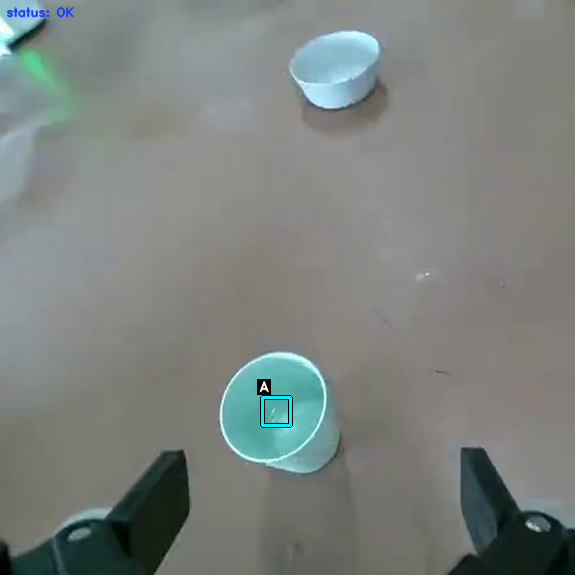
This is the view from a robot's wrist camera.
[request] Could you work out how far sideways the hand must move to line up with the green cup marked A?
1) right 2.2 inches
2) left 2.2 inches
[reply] 2
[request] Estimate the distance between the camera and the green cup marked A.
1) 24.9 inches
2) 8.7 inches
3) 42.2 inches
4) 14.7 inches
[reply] 4
